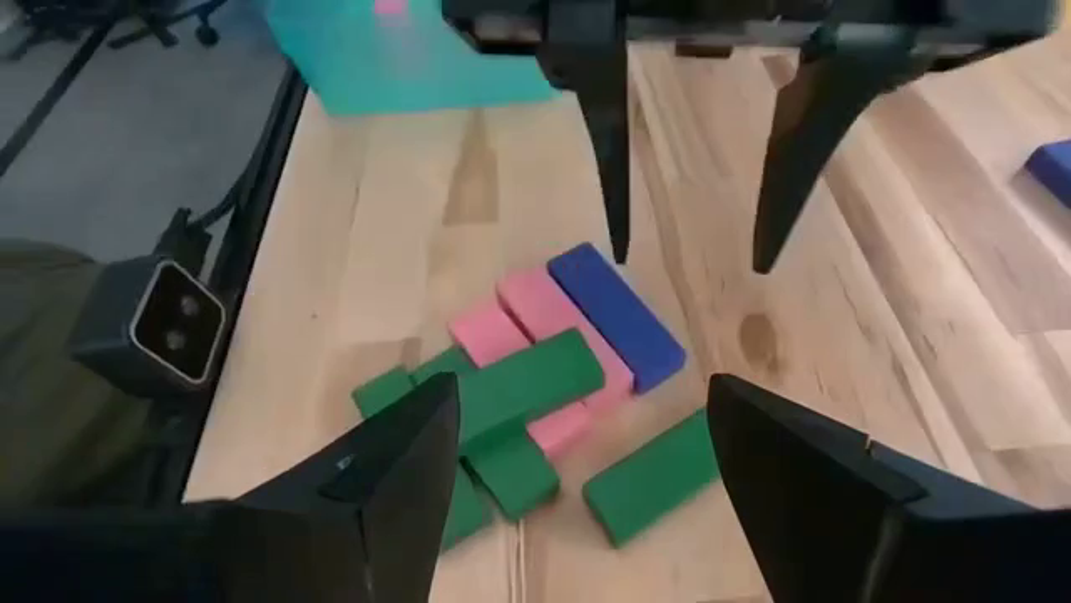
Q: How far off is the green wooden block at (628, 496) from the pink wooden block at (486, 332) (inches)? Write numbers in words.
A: Four inches
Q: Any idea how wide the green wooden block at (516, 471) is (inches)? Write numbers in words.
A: One inch
